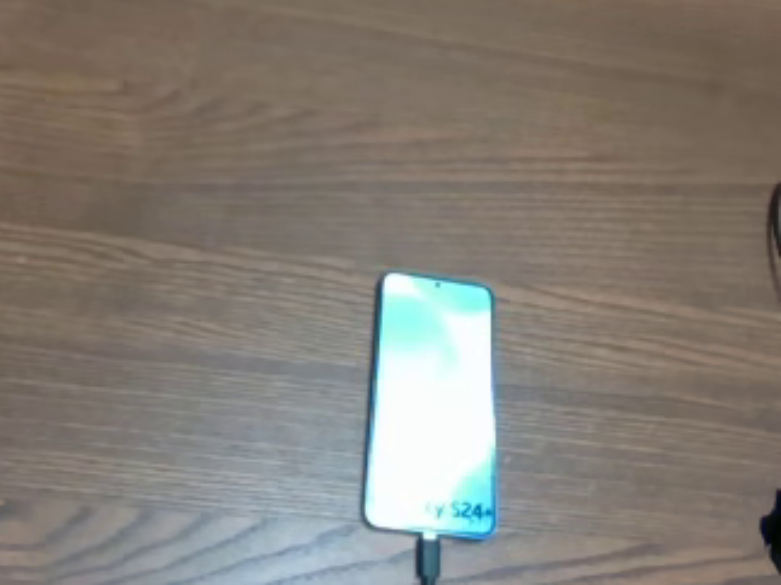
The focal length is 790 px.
For the fingers to line up with the phone located at <434, 354>, the hand should shift 1.8 inches right.
The phone located at <434, 354> lies ahead of the gripper tips, along the gripper axis, by 13.2 inches.
